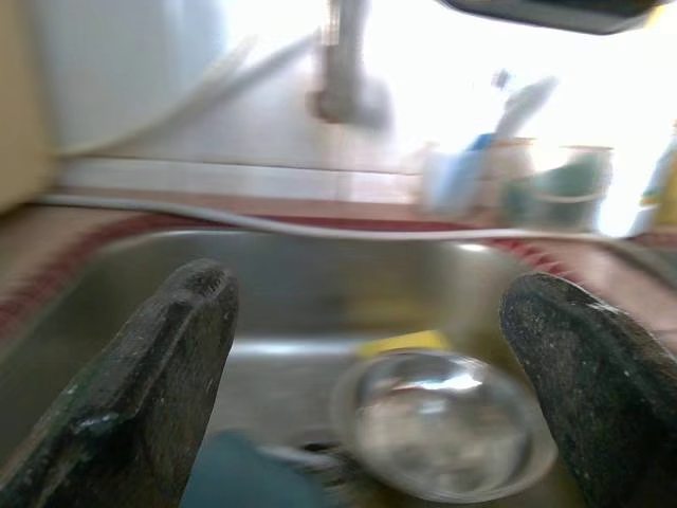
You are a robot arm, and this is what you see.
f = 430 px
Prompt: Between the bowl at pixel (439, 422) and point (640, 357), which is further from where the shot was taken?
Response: The bowl at pixel (439, 422).

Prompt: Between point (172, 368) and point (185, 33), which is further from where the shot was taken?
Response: Point (185, 33).

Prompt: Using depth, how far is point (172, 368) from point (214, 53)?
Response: 0.438 m.

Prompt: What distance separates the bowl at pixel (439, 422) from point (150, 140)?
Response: 0.400 m.

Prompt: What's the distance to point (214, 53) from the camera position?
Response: 0.432 m.

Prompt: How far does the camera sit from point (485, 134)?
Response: 0.435 m.

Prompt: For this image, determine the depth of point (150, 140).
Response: 0.458 m.

